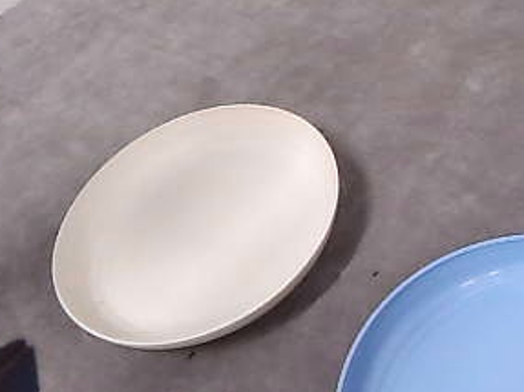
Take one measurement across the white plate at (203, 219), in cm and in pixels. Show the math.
Real span ≈ 19.7 cm
Edges: (66, 309), (328, 145)
Span in the image = √((328 − 66)² + (309 − 145)²) = 309 px
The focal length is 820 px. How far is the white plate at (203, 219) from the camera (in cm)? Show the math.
Distance = focal length × real span ÷ span in the image = 820 × 19.7 ÷ 309 = 52.3 cm
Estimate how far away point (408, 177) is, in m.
0.544
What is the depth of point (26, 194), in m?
0.645
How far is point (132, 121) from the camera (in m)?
0.670
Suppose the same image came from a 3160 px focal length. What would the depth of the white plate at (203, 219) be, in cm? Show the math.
Distance = focal length × real span ÷ span in the image = 3160 × 19.7 ÷ 309 = 201.5 cm
